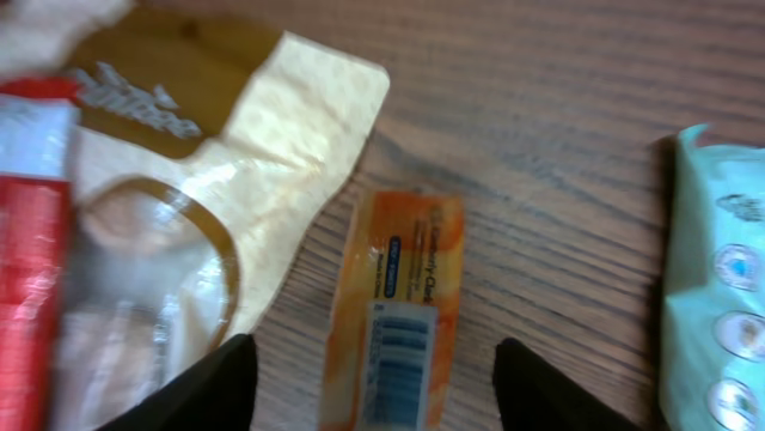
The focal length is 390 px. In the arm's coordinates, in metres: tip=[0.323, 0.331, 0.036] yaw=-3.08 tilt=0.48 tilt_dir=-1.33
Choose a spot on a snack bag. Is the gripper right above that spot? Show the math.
Snack bag: pixel (397, 295)
Where the gripper would land: (378, 356)
Offset right in the picture ≈ 0.005 m
Offset up in the picture ≈ 0.017 m
Picture right, in the arm's axes = (cos(yaw), sin(yaw)) = (cos(-3.08), sin(-3.08)) = (-0.998, -0.062)
Picture up, in the arm's axes = (-sin(yaw), cos(yaw)) = (0.062, -0.998)
Move = offset right × picture right + offset up × picture up = 0.005 × (-0.998, -0.062) + 0.017 × (0.062, -0.998) = (-0.004, -0.017) m
Target = tip + move = (0.323, 0.331) + (-0.004, -0.017) = (0.319, 0.314) m
Length of the move = √((-0.004)² + (-0.017)²) = 0.017 m
Lined up (within 0.02 m)? 0.017 < 0.02, so yes
